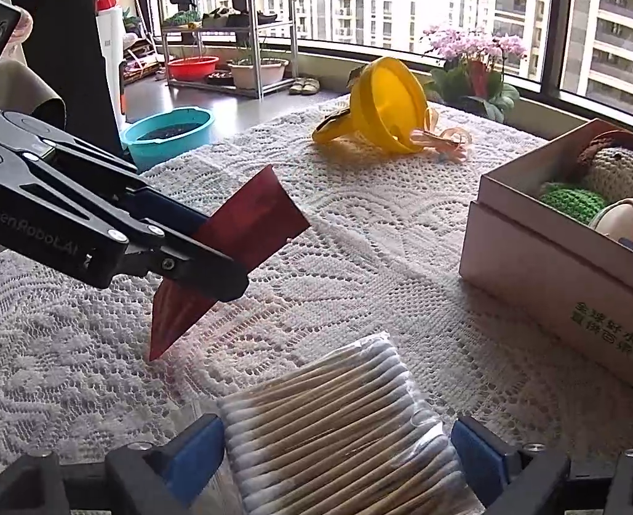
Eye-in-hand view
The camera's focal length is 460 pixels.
Query: Which is farther away in this picture, the surface at (568, 263) or the surface at (347, 40)?
Result: surface at (347, 40)
Query: Distance of the surface at (347, 40) relative to the surface at (568, 263)? (in centimetres) Round it. Number only.
Result: 252
Query: Check whether the surface at (336, 64) lies at a greater depth than the surface at (105, 379).
Result: Yes
